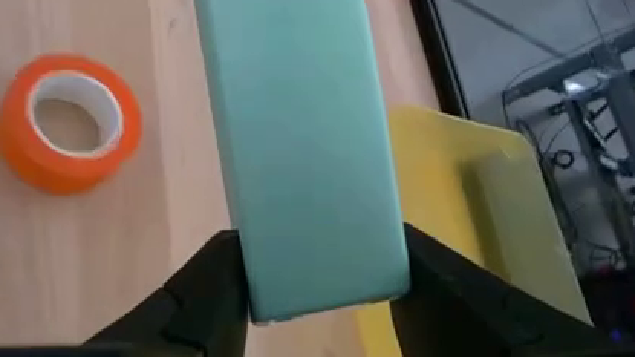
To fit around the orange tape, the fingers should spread 2 inches.
